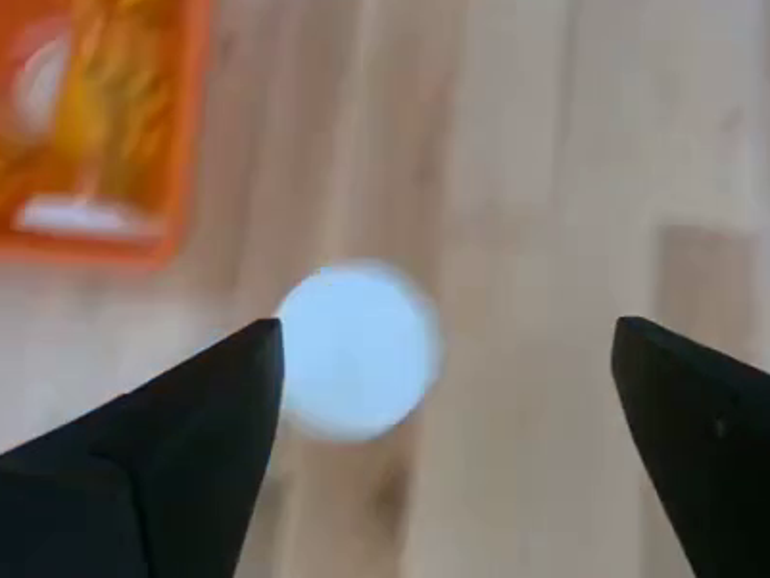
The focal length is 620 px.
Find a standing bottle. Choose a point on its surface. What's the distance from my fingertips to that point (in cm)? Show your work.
Where the fingertips would meet: pixel (456, 346), depth ~ 11.0 cm
Standing bottle: pixel (354, 348), depth ~ 16.4 cm
Ahead = object depth - fingertip depth = 16.4 - 11.0 = 5.4 cm
Right of the fingertips ~ -2.2 cm
Down from the fingertips ~ 1.0 cm
Total distance = sqrt(ahead**2 + right**2 + down**2) = sqrt(5.4**2 + (-2.2)**2 + 1.0**2) = 5.9 cm
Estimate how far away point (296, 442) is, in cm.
21.9
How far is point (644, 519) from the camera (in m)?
0.230
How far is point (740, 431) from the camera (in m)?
0.072
